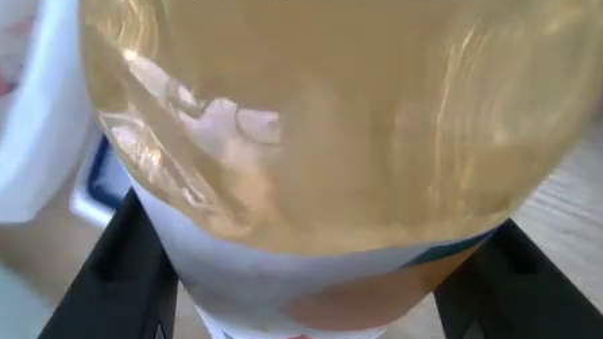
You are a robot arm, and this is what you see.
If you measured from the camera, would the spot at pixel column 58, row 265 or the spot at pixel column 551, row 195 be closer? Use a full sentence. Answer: In the comparison between the spot at pixel column 58, row 265 and the spot at pixel column 551, row 195, the closer to the camera is the spot at pixel column 551, row 195.
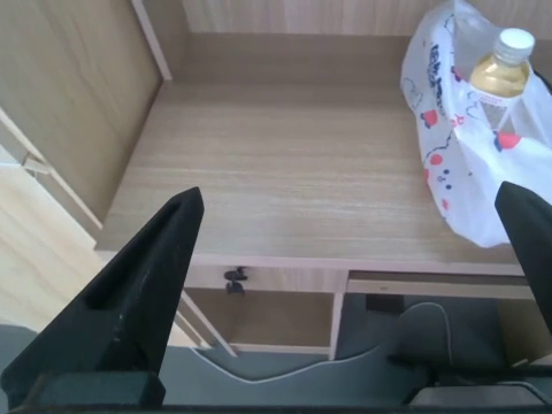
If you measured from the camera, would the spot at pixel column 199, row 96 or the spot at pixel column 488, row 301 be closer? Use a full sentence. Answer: In the comparison between the spot at pixel column 199, row 96 and the spot at pixel column 488, row 301, the closer to the camera is the spot at pixel column 199, row 96.
